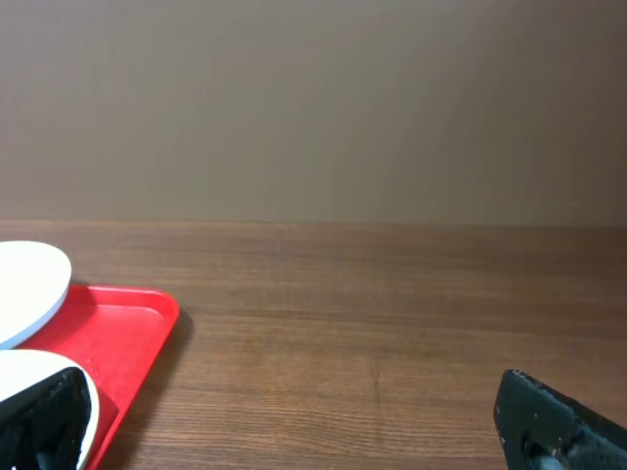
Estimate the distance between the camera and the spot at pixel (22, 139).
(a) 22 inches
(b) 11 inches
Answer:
a
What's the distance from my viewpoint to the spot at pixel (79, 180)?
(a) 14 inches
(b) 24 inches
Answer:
b
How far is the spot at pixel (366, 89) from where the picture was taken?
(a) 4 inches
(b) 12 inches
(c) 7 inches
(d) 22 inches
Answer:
d
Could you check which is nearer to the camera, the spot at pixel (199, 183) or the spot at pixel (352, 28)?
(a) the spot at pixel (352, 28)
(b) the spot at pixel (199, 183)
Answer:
a
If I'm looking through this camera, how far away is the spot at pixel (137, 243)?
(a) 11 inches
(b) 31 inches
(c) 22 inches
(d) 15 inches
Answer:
c
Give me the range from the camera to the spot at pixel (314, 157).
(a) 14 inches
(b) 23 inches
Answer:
b
